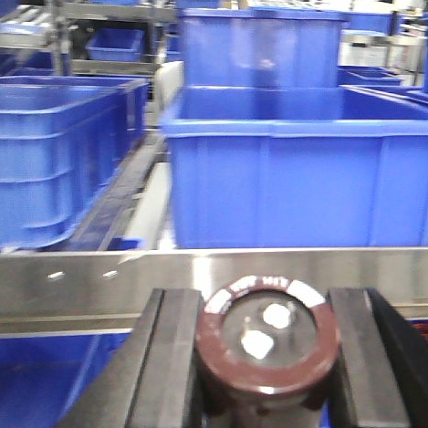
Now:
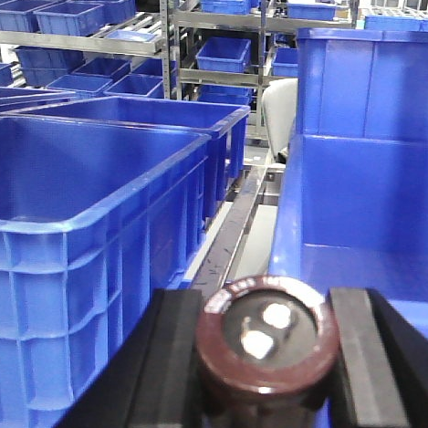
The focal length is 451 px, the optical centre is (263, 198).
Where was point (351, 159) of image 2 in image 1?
[224, 102]
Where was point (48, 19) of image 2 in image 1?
out of view
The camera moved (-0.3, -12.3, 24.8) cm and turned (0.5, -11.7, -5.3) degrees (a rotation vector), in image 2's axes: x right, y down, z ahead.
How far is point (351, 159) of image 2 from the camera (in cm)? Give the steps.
Match in image 1: (224, 102)
Lens distortion: small
With the camera's turn undone = (224, 102) rotated by (-0.5, 11.7, 5.3) degrees = (325, 107)
Disparity in y = 107 - 159 = -52 px
Pixels from centre = 107 - 198 = -91 px
Depth = (focal length * move down - pixels from centre * move ahead) / disparity = (451 * (-12.3) - (-91) * 24.8) / (-52) = (-5547.3 - (-2256.8)) / (-52) = -3290.5 / (-52) = 63.3 cm
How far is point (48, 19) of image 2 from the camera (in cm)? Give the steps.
Match in image 1: out of view, so can't triangulate
Estimated depth ~ 237.4 cm
